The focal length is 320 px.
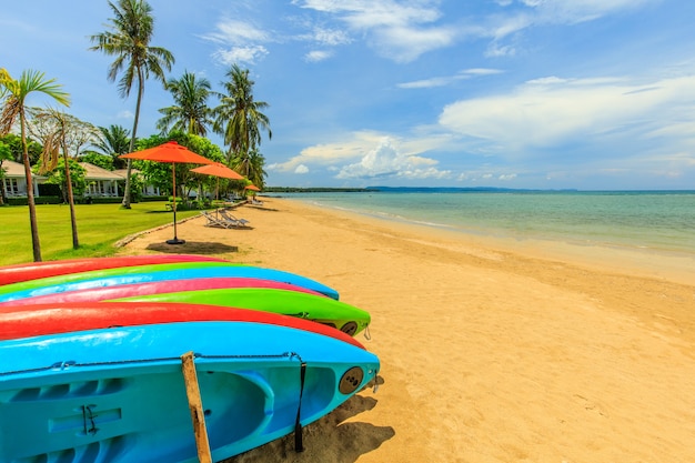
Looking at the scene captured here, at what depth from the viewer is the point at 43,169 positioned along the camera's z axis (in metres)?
6.51

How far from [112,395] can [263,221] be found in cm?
1732

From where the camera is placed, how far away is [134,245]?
8.77 meters

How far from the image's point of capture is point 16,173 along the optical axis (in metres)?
28.5

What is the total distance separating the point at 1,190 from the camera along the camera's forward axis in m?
25.6

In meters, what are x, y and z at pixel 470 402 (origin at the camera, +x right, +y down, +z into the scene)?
(1.23, 1.71, 3.25)

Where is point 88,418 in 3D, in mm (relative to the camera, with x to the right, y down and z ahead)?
(-1490, 1072, 1863)

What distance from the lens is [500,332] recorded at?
4.89 meters

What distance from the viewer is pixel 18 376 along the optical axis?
5.22 ft

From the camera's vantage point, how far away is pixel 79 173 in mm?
26031

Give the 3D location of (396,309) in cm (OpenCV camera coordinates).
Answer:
(86, 136, 566)

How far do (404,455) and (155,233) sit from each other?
36.4ft

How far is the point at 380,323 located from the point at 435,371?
136 centimetres

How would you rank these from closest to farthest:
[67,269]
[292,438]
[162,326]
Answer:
[162,326], [292,438], [67,269]

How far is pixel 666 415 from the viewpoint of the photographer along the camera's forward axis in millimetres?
3203

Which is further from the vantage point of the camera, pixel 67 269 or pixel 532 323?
pixel 532 323

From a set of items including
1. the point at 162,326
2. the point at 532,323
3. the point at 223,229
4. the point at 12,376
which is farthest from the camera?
the point at 223,229

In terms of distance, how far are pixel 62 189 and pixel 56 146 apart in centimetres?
2493

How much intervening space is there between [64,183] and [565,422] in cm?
3376

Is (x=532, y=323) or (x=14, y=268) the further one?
(x=532, y=323)

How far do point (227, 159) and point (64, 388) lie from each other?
3067 cm

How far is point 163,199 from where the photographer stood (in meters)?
38.9
